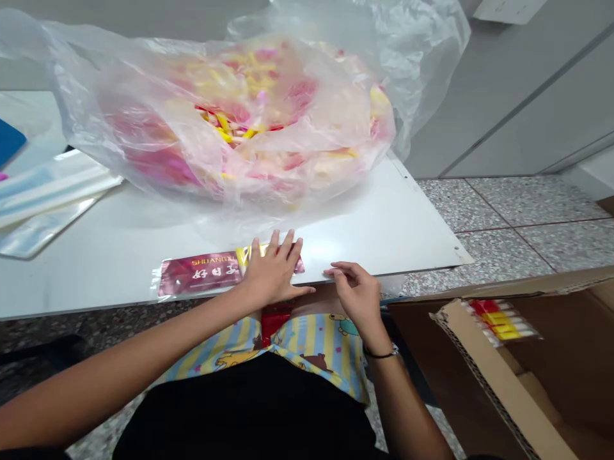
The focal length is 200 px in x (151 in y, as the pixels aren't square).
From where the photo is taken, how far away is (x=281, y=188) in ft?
1.147

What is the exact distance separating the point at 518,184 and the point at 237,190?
7.942ft

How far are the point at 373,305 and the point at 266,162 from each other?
33.8cm

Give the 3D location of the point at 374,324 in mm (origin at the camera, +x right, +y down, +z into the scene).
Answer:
(89, 167, 272)

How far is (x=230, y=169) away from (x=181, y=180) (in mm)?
117

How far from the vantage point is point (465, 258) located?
41.4cm

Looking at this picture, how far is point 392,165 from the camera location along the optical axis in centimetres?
56.5

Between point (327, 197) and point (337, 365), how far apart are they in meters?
0.389

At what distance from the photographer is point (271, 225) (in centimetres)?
37.0

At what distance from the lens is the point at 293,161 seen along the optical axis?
1.195 feet

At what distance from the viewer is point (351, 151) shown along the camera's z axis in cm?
35.9

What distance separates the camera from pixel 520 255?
1344mm

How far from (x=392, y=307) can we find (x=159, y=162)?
0.667 m

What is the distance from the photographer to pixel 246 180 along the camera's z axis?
1.020 feet

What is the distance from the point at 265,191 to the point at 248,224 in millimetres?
79

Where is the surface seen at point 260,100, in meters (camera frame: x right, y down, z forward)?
(-0.100, -0.373, 0.429)

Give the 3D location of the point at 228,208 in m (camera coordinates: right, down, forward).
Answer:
(-0.124, -0.045, 0.312)

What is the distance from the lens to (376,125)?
376 mm
